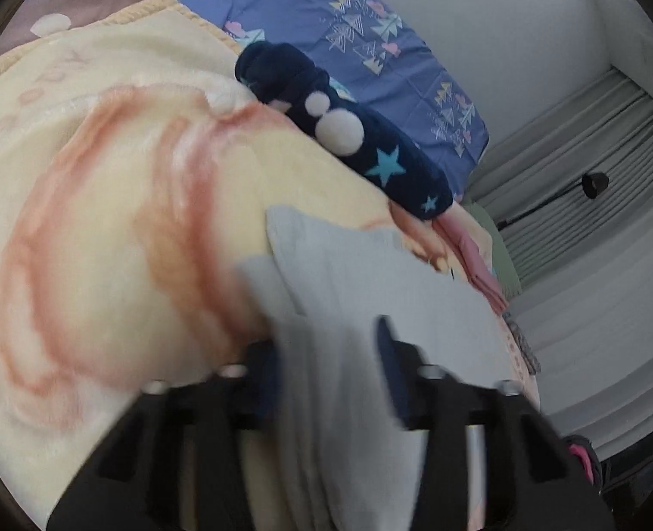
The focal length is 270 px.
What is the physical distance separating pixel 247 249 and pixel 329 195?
111 mm

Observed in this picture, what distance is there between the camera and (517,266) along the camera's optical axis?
113.7 cm

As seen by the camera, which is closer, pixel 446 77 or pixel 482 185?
pixel 446 77

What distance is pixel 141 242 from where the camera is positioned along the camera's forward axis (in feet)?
0.32

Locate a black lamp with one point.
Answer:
(593, 185)

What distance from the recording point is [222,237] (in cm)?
13.2

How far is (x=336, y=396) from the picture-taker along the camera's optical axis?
0.373 ft

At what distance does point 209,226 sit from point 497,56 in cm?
158.7

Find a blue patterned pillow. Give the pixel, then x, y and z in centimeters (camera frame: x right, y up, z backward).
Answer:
(373, 45), at (16.7, 78.8, -69.3)

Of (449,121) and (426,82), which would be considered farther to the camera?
(449,121)

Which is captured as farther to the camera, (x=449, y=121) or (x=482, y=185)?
(x=482, y=185)

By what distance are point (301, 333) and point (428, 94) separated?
3.788 feet

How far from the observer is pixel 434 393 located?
6.9cm

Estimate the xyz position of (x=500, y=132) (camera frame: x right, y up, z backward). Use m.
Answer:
(1.117, 0.844, -1.263)

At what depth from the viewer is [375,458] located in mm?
103

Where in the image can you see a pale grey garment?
(373, 291)

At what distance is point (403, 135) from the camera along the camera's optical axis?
33.9 centimetres

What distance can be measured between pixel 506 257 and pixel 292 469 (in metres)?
1.33

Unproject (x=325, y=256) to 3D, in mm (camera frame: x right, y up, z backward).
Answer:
(-1, 6, -172)

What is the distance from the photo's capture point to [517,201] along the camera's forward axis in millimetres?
1219
